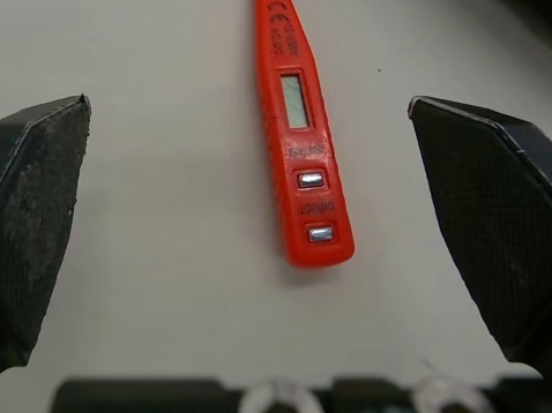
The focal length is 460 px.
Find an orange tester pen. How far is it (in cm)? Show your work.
Pixel: (296, 134)
Endpoints: (258, 93), (319, 83)
Apparent size = sqrt((319 - 258)^2 + (93 - 83)^2) = 62 px
Actual size: about 1.9 cm
Depth = focal length * actual size / apparent size = 460 * 1.9 / 62 = 14.1 cm
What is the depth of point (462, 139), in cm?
7.8
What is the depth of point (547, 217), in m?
0.059
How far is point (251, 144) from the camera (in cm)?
13.6
